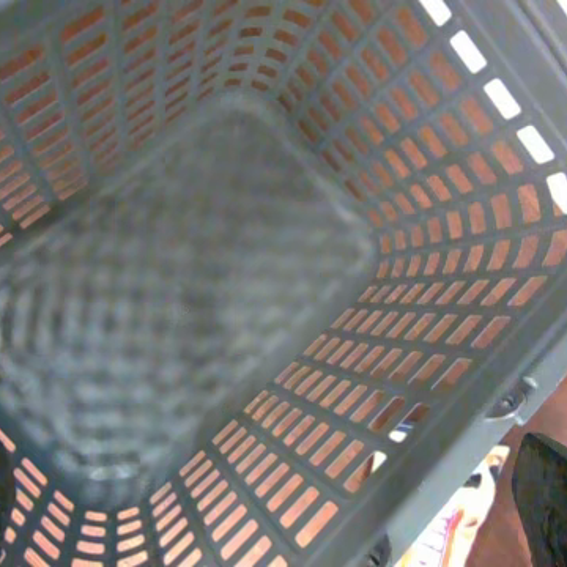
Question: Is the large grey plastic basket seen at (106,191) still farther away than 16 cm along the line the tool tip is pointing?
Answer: Yes

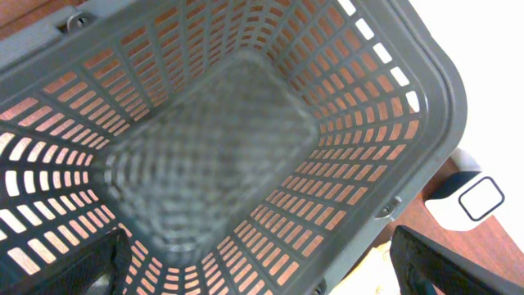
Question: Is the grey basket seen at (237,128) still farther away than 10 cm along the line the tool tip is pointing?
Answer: Yes

